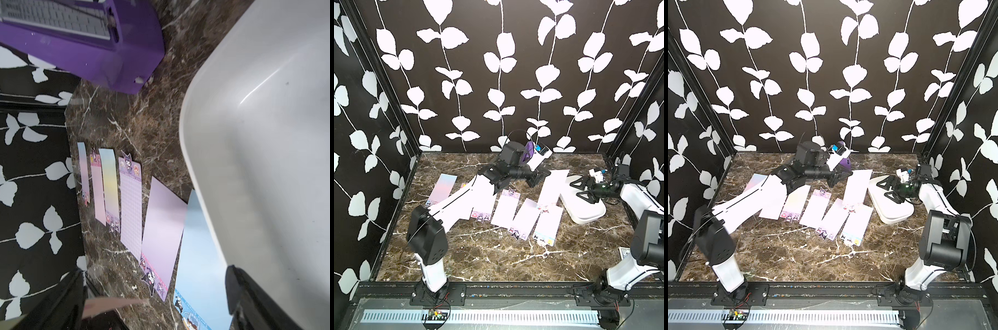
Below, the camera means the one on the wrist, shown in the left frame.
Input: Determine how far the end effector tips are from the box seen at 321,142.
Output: Looks like 6 inches.
